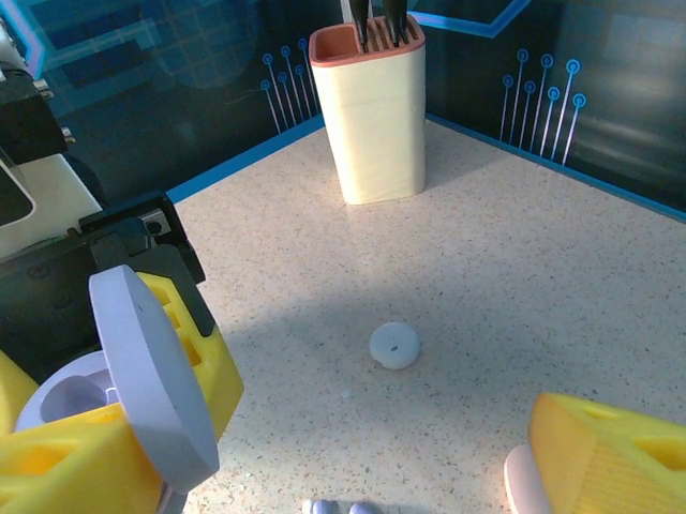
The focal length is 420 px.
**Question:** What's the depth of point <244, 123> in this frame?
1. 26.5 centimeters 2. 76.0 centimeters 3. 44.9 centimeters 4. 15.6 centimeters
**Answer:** 2.

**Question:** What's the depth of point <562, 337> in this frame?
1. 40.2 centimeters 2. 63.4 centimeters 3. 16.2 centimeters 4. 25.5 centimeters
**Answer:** 1.

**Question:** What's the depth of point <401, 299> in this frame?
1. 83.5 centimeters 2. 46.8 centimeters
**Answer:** 2.

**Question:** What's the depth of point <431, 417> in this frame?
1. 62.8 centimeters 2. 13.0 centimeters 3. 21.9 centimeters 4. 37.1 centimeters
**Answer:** 4.

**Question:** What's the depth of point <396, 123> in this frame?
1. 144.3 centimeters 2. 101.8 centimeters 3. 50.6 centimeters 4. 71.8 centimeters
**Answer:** 3.

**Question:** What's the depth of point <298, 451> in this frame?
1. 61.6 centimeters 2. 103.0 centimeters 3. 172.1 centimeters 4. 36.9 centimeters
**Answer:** 4.

